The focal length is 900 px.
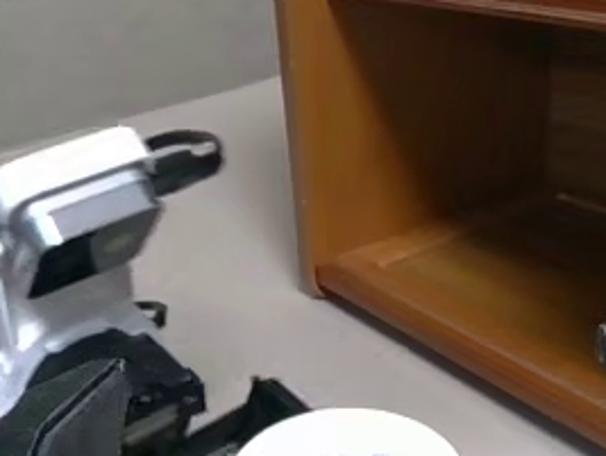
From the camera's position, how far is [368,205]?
0.466 m

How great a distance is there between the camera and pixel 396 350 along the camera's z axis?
16.40 inches

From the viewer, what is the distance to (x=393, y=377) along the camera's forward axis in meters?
0.395

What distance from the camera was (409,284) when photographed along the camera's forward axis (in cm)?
42.7

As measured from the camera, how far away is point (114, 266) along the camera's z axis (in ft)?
0.894

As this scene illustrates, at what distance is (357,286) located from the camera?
1.425 ft

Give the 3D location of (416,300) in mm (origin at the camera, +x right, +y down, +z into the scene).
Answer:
(52, 34, 407)

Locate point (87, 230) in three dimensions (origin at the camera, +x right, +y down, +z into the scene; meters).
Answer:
(-0.059, 0.001, 0.239)

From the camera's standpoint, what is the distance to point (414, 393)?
0.382m

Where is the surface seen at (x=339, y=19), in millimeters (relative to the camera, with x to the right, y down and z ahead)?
(16, -96, 421)

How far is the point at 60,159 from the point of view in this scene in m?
0.246

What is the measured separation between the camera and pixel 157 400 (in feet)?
0.877

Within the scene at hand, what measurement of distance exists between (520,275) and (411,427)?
0.817 ft
